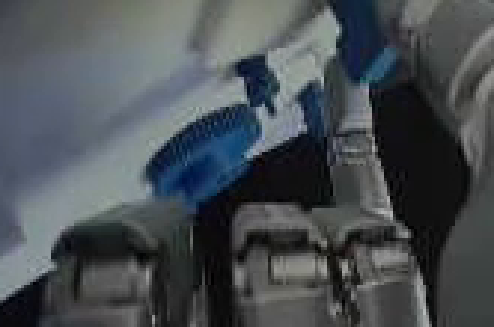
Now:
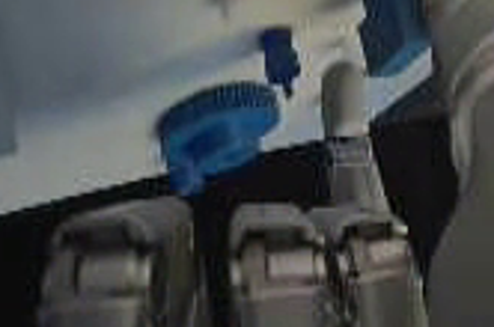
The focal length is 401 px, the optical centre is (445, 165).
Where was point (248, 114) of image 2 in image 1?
[234, 138]
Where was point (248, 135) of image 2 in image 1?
[236, 157]
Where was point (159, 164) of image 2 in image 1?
[151, 200]
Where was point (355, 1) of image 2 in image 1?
[327, 15]
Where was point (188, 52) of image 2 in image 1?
[172, 96]
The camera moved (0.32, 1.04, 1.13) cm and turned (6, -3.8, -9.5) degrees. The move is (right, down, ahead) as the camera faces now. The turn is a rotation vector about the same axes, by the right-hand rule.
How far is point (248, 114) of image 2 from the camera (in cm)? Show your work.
Same point in image 1: (234, 138)
Lens distortion: too large to triangulate
Depth ~ 16.9 cm
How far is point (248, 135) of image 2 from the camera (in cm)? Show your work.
Same point in image 1: (236, 157)
Lens distortion: too large to triangulate
Depth ~ 17.9 cm
